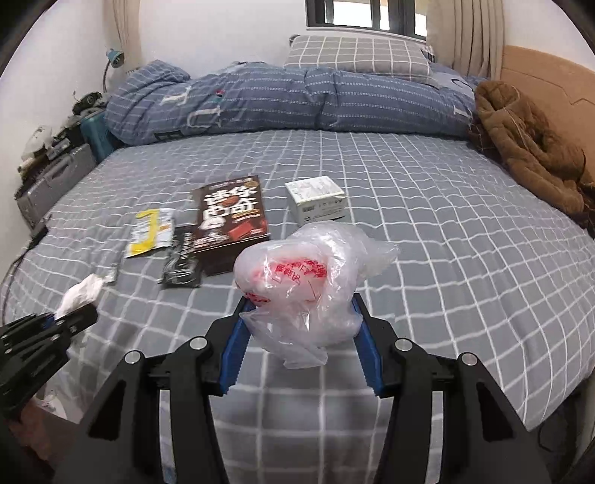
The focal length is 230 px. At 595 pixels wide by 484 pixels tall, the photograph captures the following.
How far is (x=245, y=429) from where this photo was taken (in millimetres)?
136

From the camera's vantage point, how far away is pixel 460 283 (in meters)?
0.23

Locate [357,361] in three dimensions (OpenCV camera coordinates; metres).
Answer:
(0.052, 0.104, 0.178)

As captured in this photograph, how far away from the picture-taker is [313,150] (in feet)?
1.90

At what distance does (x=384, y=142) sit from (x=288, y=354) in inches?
27.38

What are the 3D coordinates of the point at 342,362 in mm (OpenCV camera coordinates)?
(38, 104, 179)

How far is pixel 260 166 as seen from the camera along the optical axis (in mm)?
504

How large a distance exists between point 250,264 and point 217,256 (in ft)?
0.56

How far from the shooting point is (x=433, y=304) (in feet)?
0.72

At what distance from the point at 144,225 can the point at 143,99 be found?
851 mm

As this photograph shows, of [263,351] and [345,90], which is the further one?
[345,90]

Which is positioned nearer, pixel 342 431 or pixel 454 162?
pixel 342 431

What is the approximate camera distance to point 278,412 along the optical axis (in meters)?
0.15

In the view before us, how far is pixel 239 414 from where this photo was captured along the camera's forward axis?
145 mm

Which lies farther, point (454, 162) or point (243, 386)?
point (454, 162)

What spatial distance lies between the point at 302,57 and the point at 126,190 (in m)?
0.82

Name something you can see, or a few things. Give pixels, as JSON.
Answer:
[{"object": "wooden headboard", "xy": [553, 84]}]

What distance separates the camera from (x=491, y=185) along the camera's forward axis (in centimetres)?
41.8
